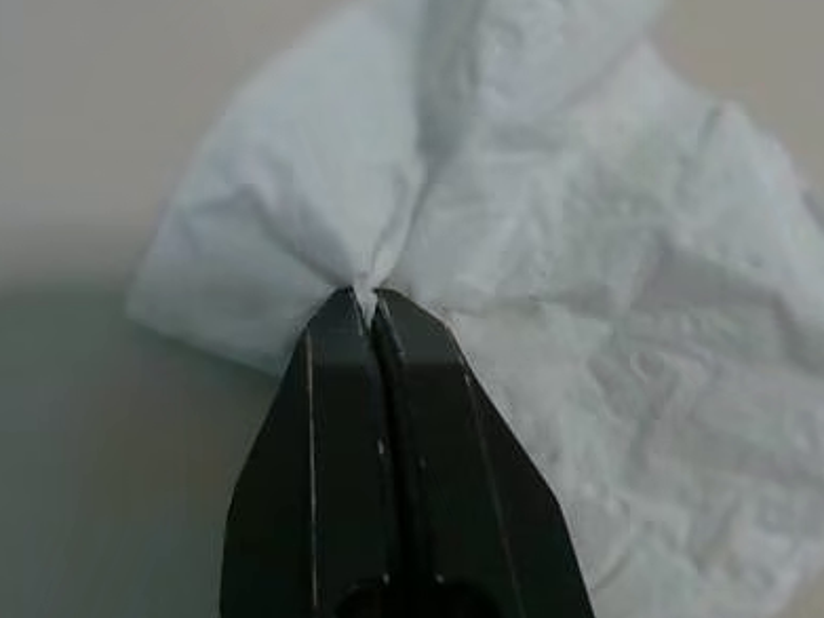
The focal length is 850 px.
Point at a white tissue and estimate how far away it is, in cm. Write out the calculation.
Pixel: (721, 349)
Endpoints: (312, 31), (806, 579)
Size in the image = sqrt((806 - 312)^2 + (579 - 31)^2) = 738 px
True size ≈ 8.5 cm
Depth = focal length * true size / size in the image = 850 * 8.5 / 738 = 9.8 cm
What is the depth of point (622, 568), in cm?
8.9
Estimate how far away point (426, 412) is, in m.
0.076
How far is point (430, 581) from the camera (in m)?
0.063
